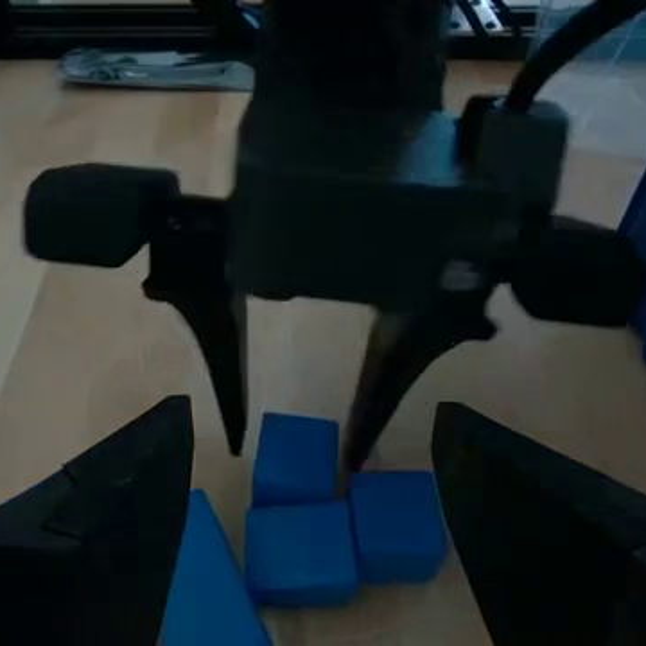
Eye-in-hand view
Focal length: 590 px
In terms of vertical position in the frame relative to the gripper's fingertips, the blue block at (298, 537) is further down.
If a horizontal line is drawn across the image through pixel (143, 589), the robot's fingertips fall above it.
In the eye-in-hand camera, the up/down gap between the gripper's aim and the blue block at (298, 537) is 85 millimetres down.
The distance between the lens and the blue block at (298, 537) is 203 millimetres.
